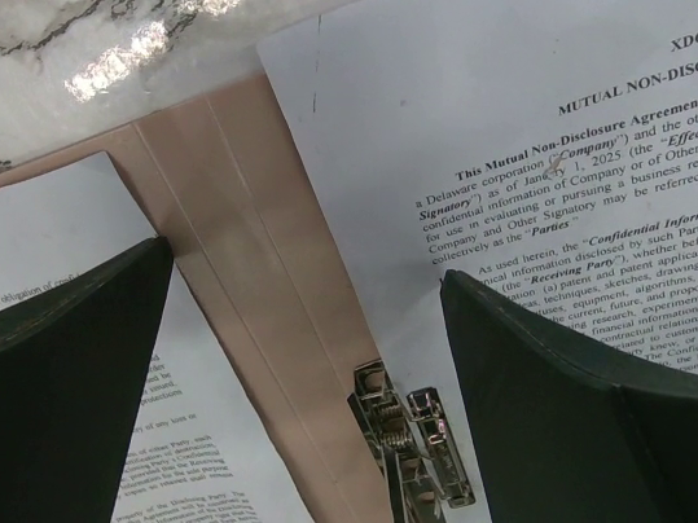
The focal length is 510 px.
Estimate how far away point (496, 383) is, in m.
0.102
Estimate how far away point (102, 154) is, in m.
0.142
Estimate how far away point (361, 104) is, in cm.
13.3
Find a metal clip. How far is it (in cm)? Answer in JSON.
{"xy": [422, 491], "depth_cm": 20.3}
